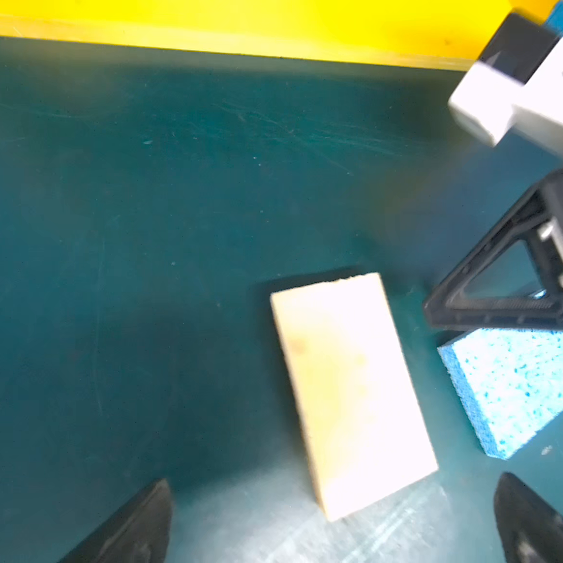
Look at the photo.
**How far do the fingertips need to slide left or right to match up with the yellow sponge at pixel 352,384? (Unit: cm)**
About 1.4 cm right, I think.

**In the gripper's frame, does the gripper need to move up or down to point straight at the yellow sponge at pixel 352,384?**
It's down.

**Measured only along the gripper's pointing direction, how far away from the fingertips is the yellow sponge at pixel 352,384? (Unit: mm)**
82 mm forward.

